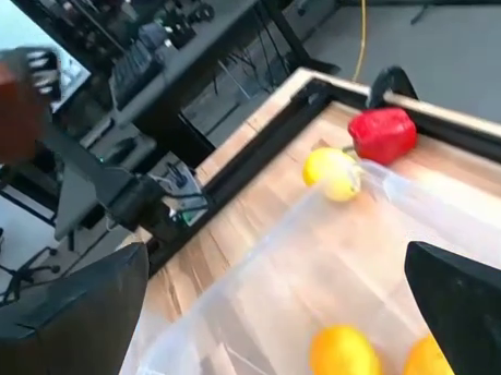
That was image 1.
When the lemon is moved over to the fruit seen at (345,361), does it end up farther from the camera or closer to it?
closer
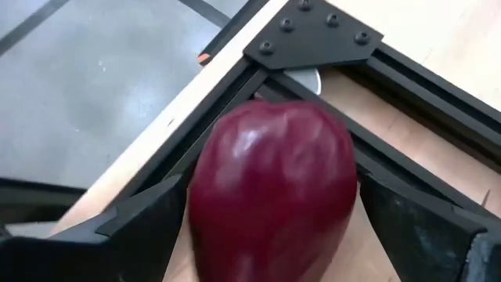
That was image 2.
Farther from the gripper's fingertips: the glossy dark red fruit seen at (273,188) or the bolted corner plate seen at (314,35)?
bolted corner plate
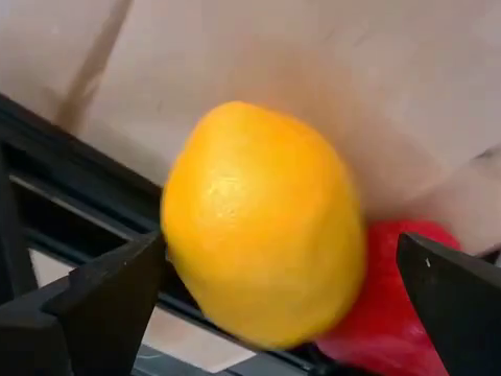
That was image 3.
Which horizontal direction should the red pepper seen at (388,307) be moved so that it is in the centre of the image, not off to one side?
left
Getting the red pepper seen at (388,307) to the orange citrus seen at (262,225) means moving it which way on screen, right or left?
left
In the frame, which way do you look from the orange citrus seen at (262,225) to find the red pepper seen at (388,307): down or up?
down
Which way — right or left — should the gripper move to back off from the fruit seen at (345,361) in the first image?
left
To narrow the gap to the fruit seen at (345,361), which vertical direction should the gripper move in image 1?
down
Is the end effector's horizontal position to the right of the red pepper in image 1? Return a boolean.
false
